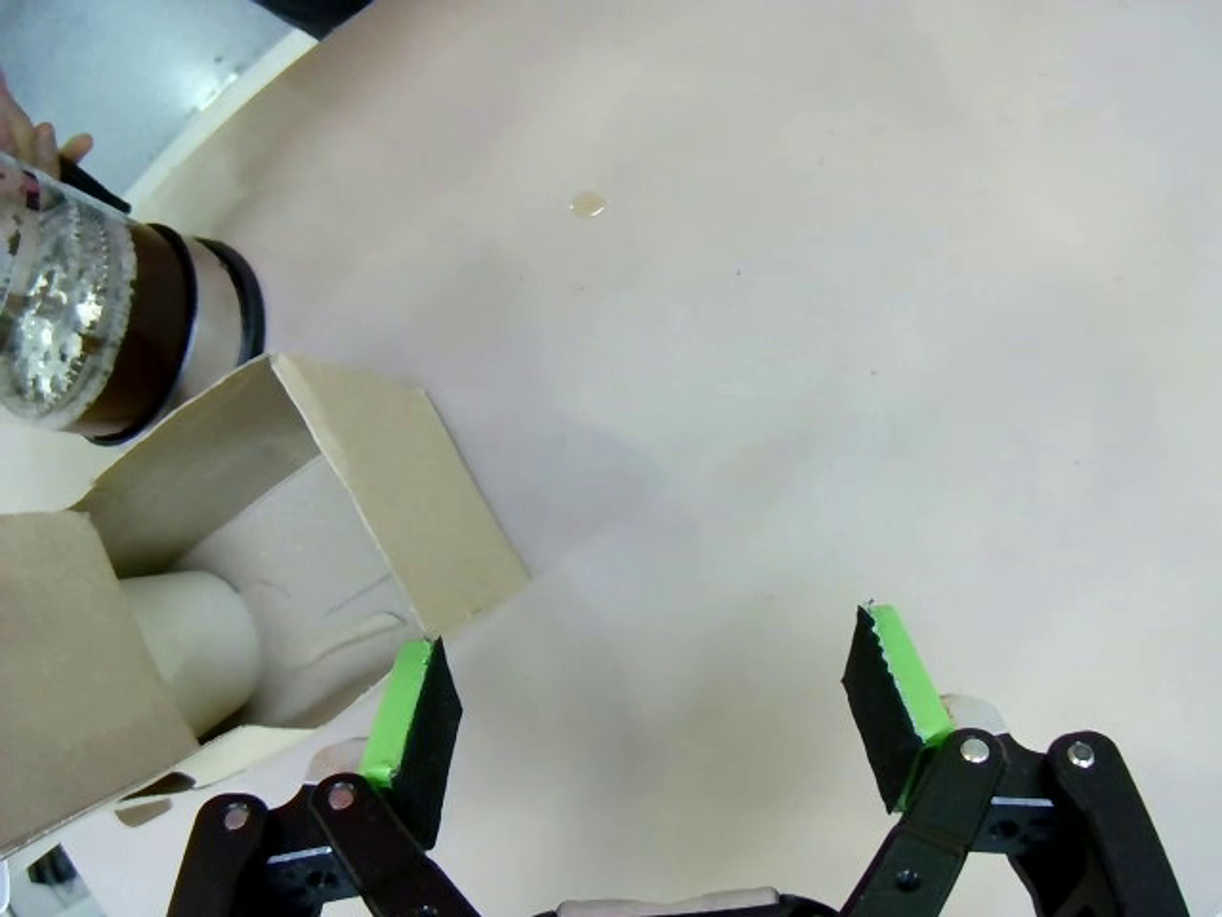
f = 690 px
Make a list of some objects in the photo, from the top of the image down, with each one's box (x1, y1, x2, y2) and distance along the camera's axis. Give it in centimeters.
- glass coffee press: [0, 155, 263, 445]; 19.3 cm
- open cardboard box: [0, 355, 527, 856]; 25.8 cm
- white cylindrical object: [120, 571, 260, 736]; 22.8 cm

